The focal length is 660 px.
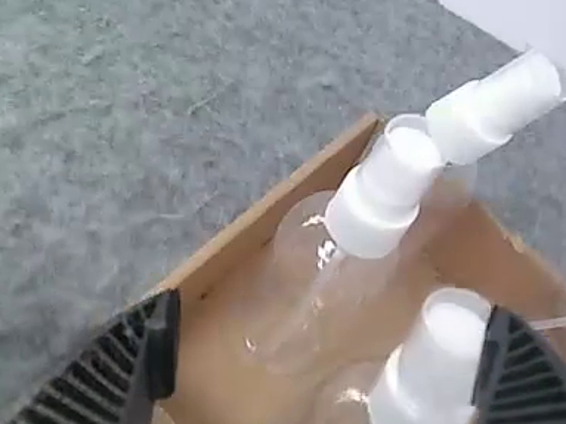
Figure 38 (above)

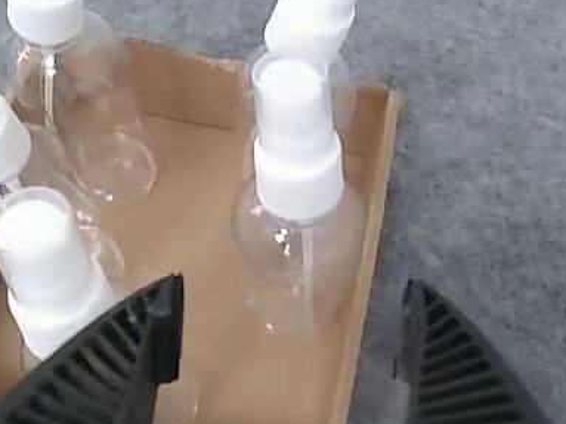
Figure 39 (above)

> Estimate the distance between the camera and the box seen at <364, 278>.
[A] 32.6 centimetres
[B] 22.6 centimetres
B
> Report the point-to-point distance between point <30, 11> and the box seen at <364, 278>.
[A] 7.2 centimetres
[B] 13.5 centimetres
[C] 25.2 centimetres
B
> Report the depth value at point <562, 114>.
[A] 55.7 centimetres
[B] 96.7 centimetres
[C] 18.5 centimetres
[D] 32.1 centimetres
D
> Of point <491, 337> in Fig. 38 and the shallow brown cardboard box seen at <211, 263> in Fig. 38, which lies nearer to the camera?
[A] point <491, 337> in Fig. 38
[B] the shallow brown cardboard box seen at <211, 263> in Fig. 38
A
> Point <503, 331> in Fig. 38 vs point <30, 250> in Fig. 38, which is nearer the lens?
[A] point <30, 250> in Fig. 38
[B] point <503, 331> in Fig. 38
B
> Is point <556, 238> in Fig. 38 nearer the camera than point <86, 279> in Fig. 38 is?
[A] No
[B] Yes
A
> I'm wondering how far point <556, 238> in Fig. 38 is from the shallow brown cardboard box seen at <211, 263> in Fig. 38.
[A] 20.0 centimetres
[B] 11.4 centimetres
A
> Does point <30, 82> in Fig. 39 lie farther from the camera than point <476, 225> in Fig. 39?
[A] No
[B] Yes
A
